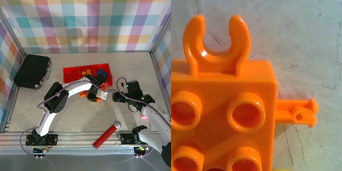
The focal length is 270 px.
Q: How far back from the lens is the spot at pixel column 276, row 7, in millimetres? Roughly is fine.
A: 80
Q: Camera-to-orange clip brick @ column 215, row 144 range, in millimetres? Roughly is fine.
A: 74
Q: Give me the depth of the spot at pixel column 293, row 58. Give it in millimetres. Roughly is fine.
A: 85
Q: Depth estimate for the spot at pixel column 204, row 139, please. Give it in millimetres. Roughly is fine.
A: 73
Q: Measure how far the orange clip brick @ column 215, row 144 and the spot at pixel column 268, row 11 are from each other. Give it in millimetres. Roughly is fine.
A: 41
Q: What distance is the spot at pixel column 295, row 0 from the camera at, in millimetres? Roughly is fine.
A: 79
